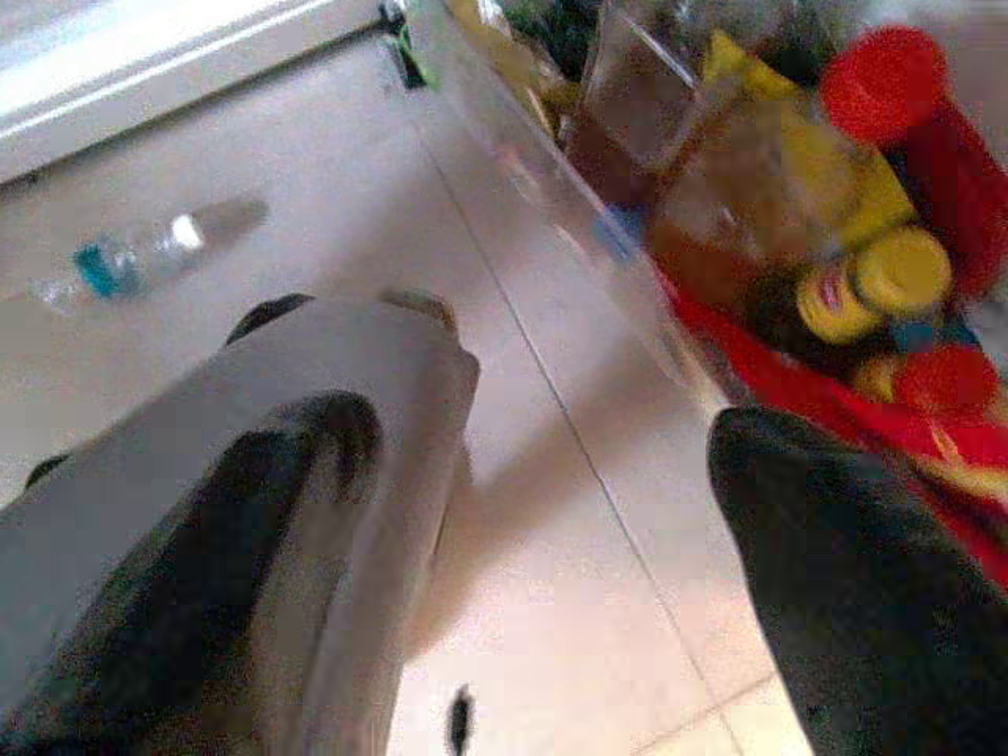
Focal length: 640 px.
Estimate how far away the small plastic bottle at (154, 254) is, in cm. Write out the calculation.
Physical size ≈ 21.4 cm
Opposite edges: (31, 292), (258, 222)
Size in pixels = √((258 - 31)² + (292 - 222)²) = 238 px
Depth = focal length × physical size / size in pixels = 640 × 21.4 / 238 = 57.5 cm
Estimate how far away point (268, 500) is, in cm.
6.9
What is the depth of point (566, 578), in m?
0.569
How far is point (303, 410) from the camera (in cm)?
9.0
